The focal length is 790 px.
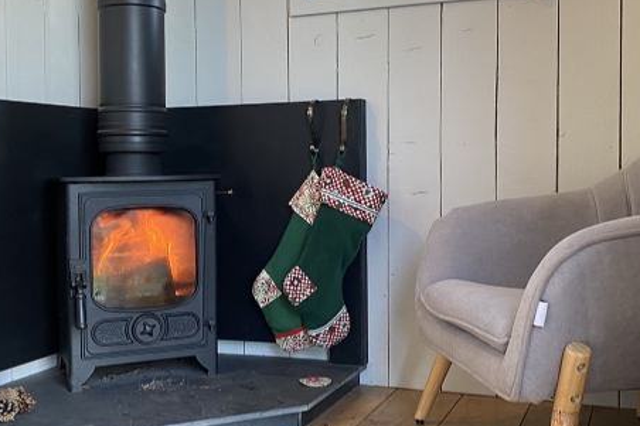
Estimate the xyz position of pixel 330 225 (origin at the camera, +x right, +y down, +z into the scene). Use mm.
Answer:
(34, 40, 2485)

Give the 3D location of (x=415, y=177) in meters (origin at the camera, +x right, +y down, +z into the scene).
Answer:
(0.31, -0.12, 2.56)

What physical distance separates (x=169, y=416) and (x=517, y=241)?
1009 millimetres

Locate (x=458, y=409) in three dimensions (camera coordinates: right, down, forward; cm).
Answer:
(41, 58, 234)

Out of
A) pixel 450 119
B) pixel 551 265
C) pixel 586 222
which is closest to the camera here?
pixel 551 265

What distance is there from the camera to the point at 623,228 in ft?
4.80

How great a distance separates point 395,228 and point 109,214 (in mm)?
910

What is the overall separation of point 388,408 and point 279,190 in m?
0.80

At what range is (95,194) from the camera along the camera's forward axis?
2.25 meters

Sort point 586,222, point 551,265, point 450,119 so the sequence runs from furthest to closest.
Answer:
point 450,119
point 586,222
point 551,265

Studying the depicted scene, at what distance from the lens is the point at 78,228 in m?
2.23

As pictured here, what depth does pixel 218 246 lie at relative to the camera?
2.76m

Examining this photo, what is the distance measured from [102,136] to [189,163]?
443mm

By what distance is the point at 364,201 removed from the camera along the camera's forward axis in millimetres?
2476

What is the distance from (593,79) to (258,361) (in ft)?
4.57

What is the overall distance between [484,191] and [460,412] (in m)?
0.68

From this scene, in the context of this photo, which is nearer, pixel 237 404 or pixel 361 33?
pixel 237 404

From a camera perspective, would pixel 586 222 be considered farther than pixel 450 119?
No

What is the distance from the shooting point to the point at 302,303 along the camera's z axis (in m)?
2.51

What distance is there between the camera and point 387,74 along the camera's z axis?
258cm

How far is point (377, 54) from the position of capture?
259cm

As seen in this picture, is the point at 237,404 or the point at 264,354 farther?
the point at 264,354

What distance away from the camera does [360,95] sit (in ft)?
8.61
